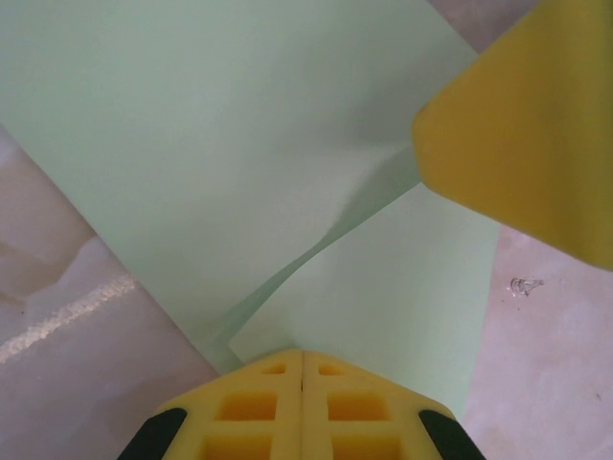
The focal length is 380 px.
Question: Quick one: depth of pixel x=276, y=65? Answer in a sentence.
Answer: The distance from the camera to pixel x=276, y=65 comes out to 9.2 cm.

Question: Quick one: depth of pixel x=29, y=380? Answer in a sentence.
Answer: The distance from the camera to pixel x=29, y=380 comes out to 8.1 cm.

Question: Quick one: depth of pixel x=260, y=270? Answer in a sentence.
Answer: The distance from the camera to pixel x=260, y=270 comes out to 9.3 cm.

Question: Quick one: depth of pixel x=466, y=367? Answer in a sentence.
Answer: The distance from the camera to pixel x=466, y=367 comes out to 10.9 cm.

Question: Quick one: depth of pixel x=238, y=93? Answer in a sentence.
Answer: The distance from the camera to pixel x=238, y=93 comes out to 9.0 cm.

